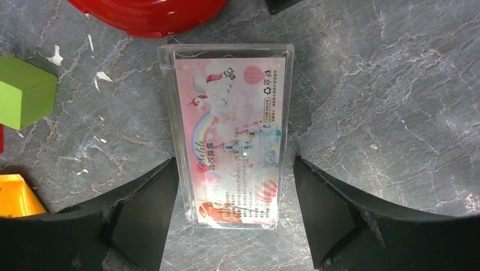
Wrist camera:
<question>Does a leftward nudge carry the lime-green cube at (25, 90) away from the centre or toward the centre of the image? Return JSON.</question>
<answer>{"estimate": "away from the centre"}</answer>
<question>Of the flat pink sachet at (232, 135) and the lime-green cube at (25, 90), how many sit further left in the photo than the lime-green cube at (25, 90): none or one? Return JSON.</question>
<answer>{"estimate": "none"}</answer>
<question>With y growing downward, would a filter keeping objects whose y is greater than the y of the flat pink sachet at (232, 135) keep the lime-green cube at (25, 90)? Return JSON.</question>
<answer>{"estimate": "no"}</answer>
